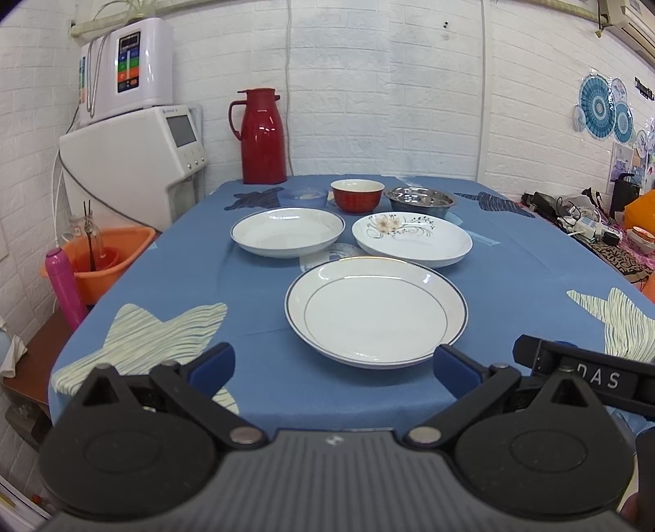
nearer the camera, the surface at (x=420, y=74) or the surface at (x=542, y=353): the surface at (x=542, y=353)
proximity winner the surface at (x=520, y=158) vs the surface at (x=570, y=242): the surface at (x=570, y=242)
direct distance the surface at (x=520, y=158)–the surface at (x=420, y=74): 507 millimetres
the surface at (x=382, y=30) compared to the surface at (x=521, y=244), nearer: the surface at (x=521, y=244)
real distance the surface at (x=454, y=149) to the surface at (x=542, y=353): 996 millimetres
